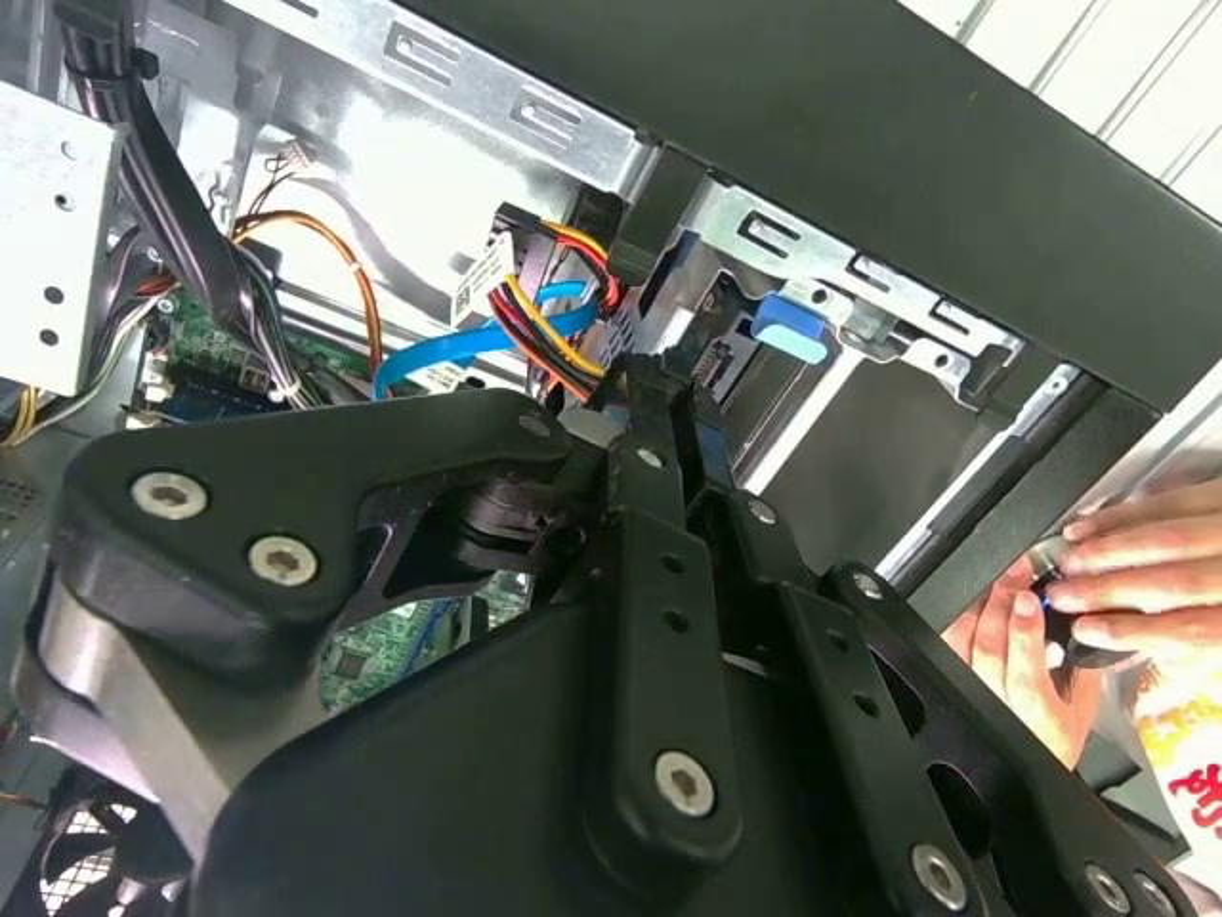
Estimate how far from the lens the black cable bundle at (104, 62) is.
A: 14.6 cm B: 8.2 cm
A: 14.6 cm
